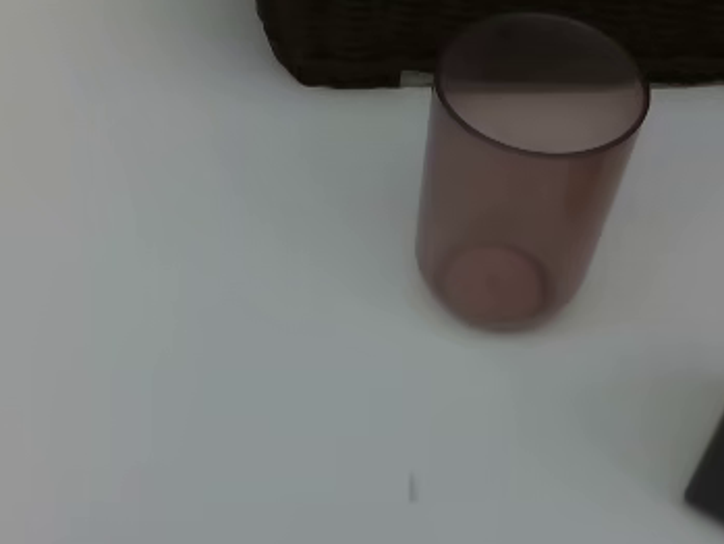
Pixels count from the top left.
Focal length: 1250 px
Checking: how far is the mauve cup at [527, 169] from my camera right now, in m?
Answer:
Estimated at 0.386 m.
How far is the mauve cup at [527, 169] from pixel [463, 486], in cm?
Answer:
Roughly 11.0 cm.
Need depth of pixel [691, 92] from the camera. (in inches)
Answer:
21.7 in from the camera.
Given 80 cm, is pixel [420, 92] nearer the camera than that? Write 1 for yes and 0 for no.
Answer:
1
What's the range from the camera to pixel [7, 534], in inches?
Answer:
The camera is 15.5 in from pixel [7, 534].
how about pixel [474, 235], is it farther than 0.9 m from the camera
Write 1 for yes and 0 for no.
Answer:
0
